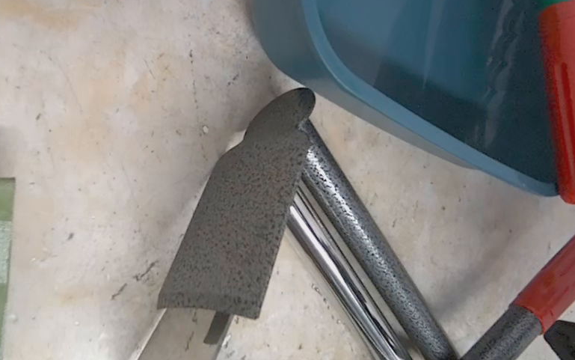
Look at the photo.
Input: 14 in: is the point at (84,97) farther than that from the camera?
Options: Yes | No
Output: No
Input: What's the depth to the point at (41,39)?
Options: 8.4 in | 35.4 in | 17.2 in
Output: 8.4 in
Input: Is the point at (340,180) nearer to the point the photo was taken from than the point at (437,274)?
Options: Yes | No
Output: Yes
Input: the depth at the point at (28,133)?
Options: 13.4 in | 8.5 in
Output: 8.5 in
